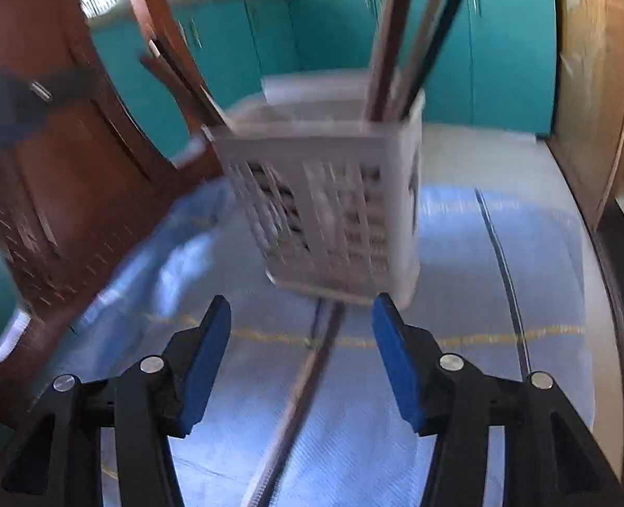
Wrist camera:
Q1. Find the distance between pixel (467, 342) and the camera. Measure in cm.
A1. About 21.8 cm

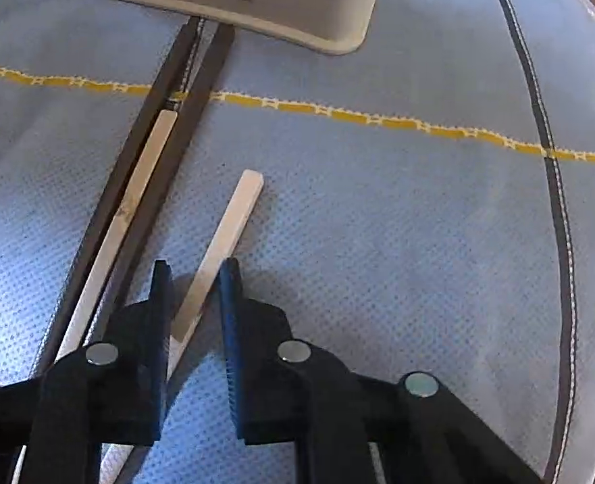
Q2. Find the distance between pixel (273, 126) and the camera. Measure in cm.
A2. About 15.2 cm

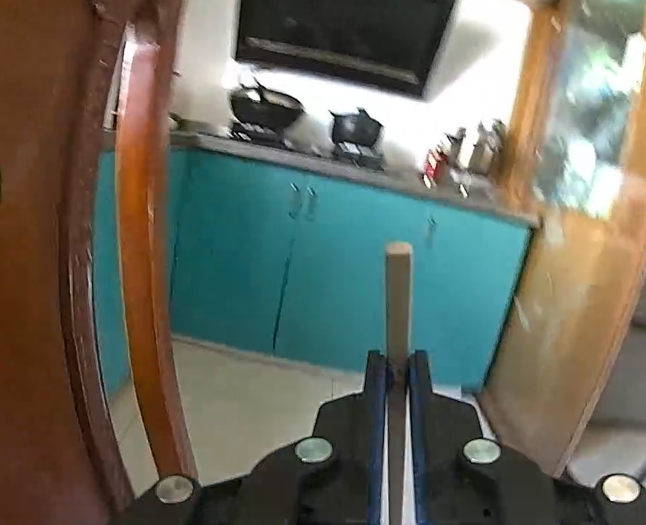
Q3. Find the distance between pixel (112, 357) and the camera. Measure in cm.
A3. About 119.1 cm

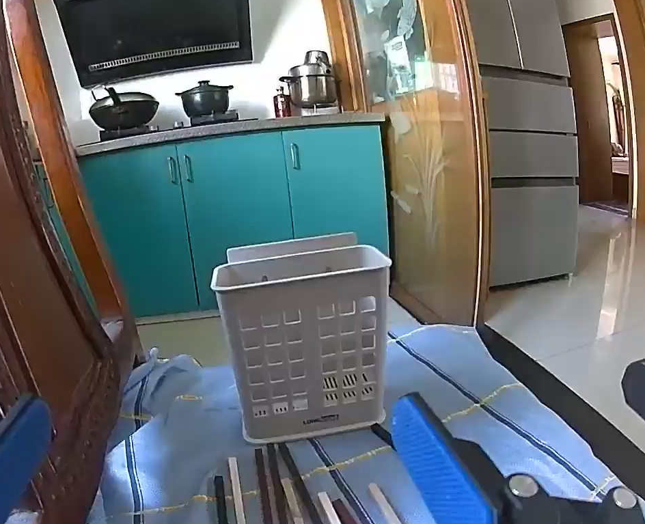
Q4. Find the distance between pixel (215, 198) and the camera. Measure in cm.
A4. About 157.7 cm

